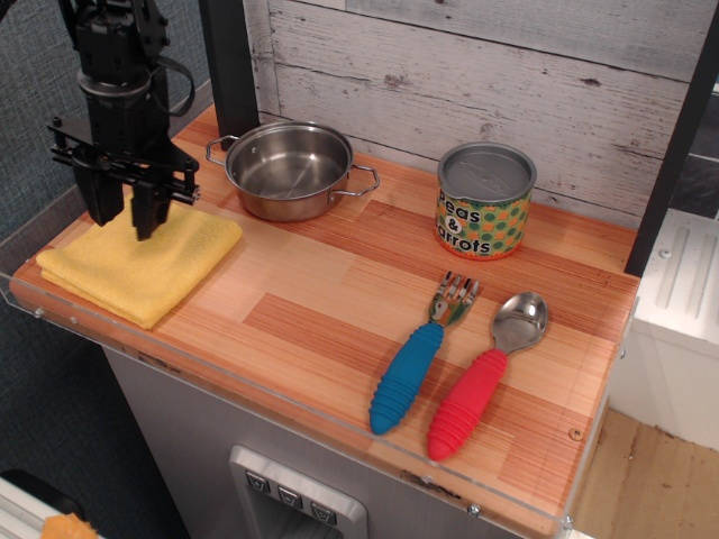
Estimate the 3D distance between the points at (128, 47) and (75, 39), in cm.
3.4
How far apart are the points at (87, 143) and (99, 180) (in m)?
0.030
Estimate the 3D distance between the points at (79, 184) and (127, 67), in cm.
10.0
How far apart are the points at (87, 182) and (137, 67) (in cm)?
9.0
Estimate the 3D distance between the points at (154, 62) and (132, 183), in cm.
8.4
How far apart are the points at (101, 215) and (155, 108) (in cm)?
8.7
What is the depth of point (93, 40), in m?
0.372
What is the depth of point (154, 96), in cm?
42.1
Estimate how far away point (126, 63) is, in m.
0.380
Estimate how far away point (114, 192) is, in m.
0.469
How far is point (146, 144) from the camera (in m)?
0.431
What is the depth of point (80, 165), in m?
0.433
